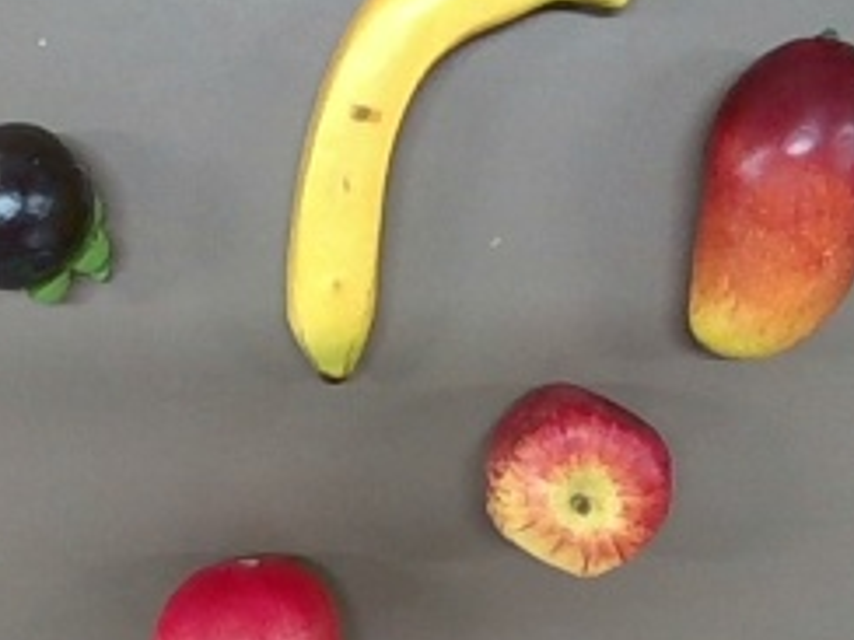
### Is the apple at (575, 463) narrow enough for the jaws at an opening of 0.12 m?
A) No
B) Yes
B) Yes

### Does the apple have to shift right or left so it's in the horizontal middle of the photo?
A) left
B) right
A) left

